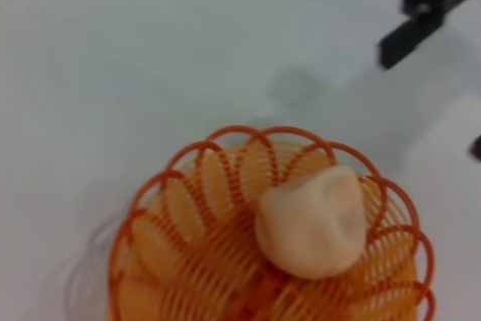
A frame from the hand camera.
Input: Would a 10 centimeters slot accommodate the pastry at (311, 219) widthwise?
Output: yes
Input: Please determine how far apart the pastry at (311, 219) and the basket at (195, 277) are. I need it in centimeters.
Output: It comes to 6.1 centimeters.
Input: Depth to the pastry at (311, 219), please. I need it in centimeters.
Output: Looks like 28.8 centimeters.
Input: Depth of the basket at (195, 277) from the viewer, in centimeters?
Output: About 29.2 centimeters.
